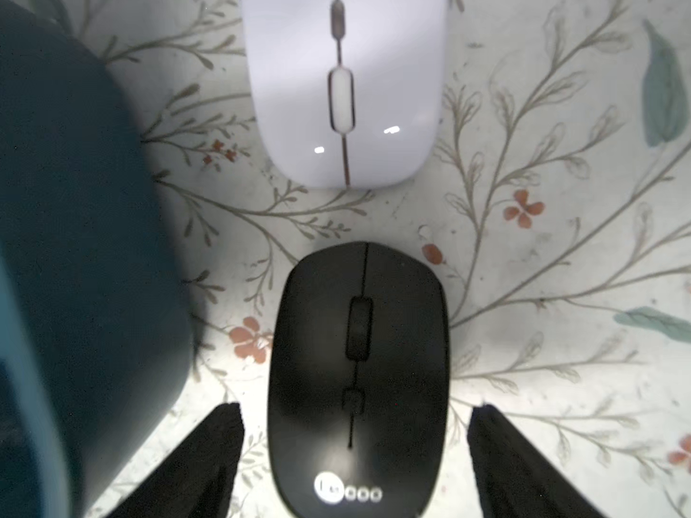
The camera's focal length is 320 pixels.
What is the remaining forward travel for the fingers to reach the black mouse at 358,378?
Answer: approx. 8 millimeters
